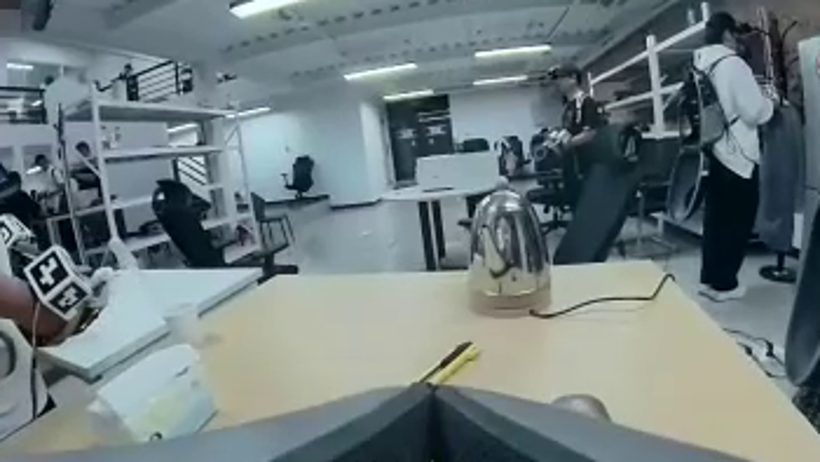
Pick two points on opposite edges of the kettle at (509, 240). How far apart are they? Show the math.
True size ≈ 21.1 cm
Edges: (509, 188), (509, 308)
Apparent size = 308 − 188 = 120 px
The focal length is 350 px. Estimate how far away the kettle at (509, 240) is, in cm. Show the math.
Distance from the camera = focal length × true size ÷ apparent size = 350 × 21.1 ÷ 120 = 61.5 cm
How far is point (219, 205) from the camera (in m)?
4.085
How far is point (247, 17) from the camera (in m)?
3.459
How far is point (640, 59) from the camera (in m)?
3.230
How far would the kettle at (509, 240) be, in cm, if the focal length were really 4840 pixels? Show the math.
Distance from the camera = focal length × true size ÷ apparent size = 4840 × 21.1 ÷ 120 = 851.0 cm
